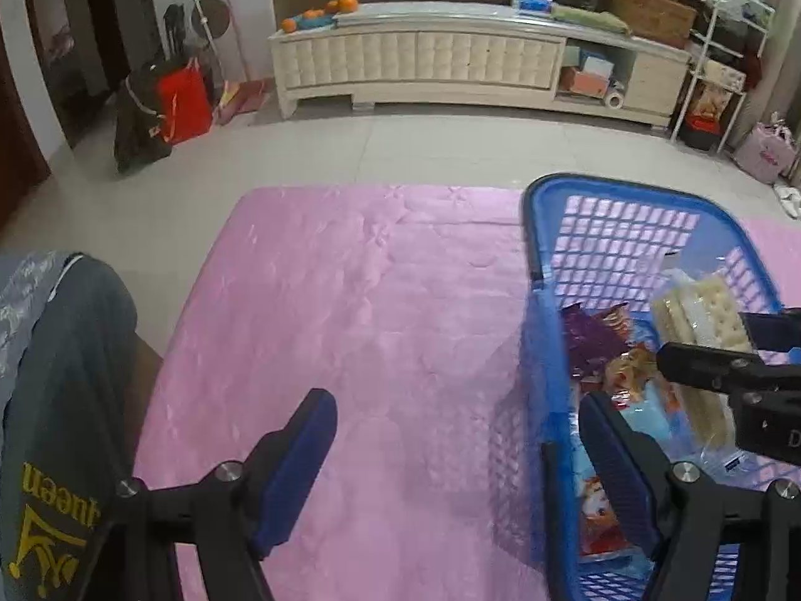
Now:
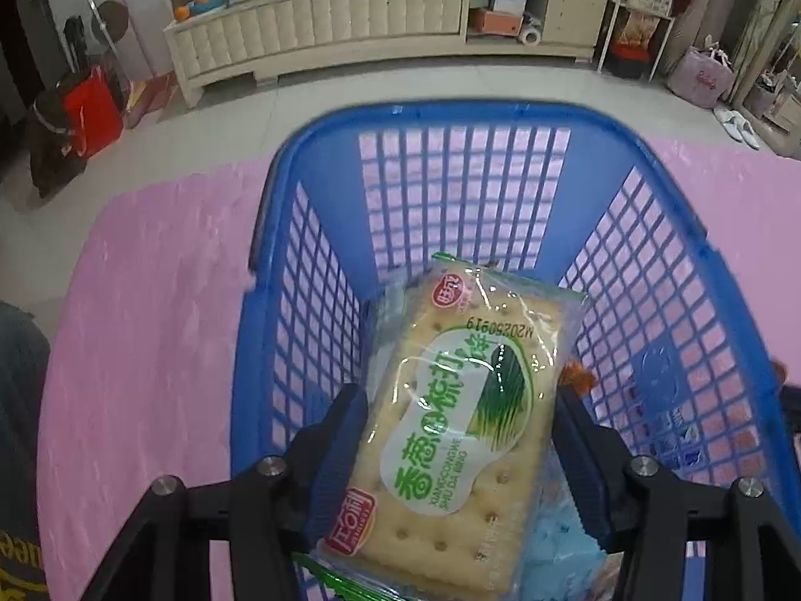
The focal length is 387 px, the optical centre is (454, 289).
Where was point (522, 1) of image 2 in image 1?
[609, 65]
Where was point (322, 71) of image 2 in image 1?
[417, 107]
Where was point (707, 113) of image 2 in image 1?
[768, 188]
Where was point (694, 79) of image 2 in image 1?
[759, 154]
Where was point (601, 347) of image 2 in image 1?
hidden
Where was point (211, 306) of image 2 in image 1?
[382, 304]
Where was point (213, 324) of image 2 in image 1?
[386, 321]
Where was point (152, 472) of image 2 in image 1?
hidden
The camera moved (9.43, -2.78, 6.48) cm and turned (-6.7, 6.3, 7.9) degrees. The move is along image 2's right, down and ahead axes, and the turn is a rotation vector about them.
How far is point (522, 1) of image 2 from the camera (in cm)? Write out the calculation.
In image 1: (609, 65)
Lens distortion: too large to triangulate
Estimated depth ≈ 115.8 cm
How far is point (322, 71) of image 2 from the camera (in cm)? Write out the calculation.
In image 1: (417, 107)
Lens distortion: too large to triangulate
Estimated depth ≈ 125.5 cm
